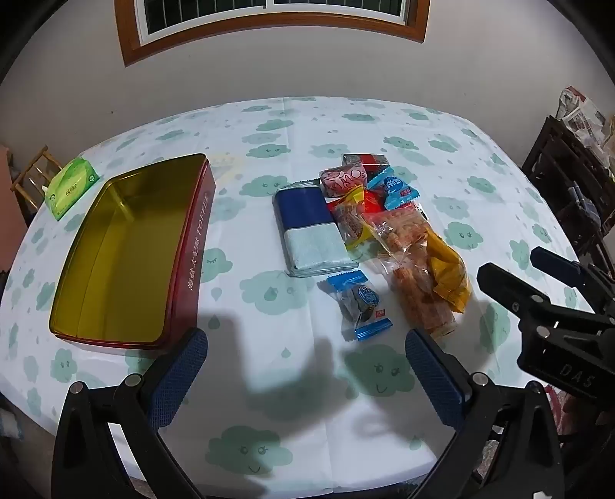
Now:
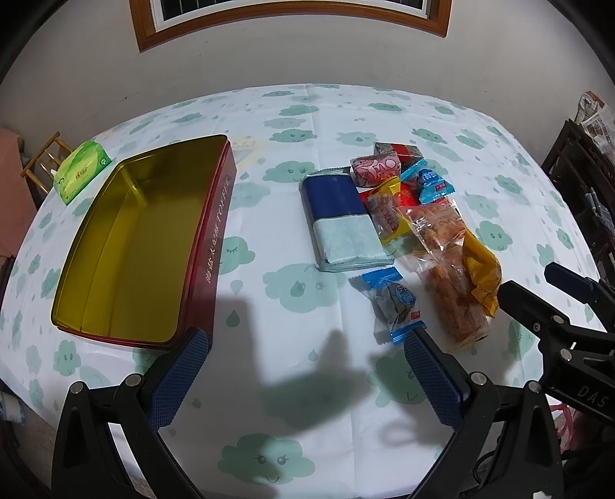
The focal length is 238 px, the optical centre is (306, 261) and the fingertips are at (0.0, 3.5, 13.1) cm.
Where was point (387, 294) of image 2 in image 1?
[351, 295]
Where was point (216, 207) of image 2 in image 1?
[197, 221]
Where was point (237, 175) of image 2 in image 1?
[216, 191]
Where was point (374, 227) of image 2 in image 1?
[340, 234]
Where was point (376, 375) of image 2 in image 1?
[346, 370]
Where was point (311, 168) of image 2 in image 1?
[283, 182]
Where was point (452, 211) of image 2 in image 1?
[417, 215]
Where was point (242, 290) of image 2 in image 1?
[221, 297]
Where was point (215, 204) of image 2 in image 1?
[195, 218]
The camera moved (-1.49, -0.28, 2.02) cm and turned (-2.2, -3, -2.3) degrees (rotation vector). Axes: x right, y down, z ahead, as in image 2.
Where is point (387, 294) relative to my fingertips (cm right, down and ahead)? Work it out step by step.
In image 1: (351, 295)
Lens distortion: too large to triangulate
Estimated depth ≈ 17.3 cm
Right of the camera ≈ 6.1 cm
Down from the camera ≈ 2.6 cm
From the fingertips = (right, down, depth) − fingertips = (6.1, 2.6, 17.3) − (0.0, 3.5, 13.1) = (6.1, -0.9, 4.2) cm
Would the fingertips close on that exact spot? no
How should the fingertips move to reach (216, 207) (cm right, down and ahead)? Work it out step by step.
In image 1: (197, 221)
Lens distortion: small
With the camera's turn undone = (197, 221) rotated by (2.2, 3, 2.3) degrees = (213, 208)
Disparity in x = 213 − 216 = -3 px, too small to triangulate
Estimated depth ≈ 20.1 cm
Right of the camera ≈ -8.1 cm
Down from the camera ≈ -4.9 cm
From the fingertips = (right, down, depth) − fingertips = (-8.1, -4.9, 20.1) − (0.0, 3.5, 13.1) = (-8.1, -8.4, 7.0) cm
Would the fingertips close on that exact spot? no
